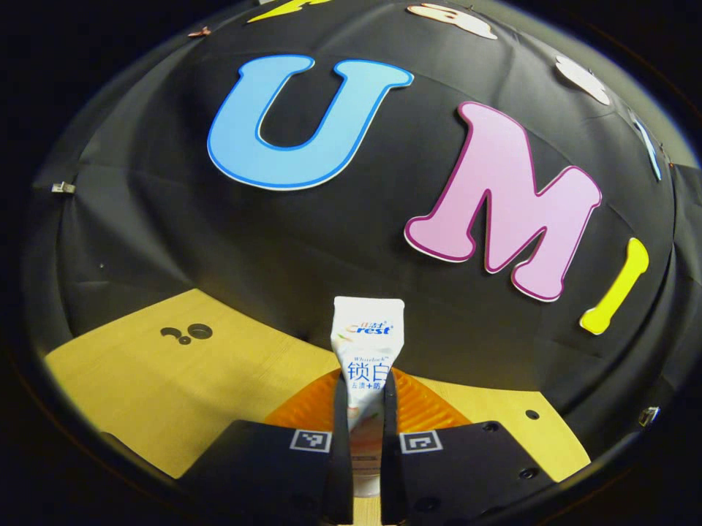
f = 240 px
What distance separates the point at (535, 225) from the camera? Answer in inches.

11.5 in

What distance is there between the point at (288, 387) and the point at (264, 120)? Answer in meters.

0.512 m

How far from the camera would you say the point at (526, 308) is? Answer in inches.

13.9 in

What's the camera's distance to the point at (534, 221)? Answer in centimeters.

29.1 cm

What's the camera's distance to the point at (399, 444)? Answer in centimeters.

5.9 cm

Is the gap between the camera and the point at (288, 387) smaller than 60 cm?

yes

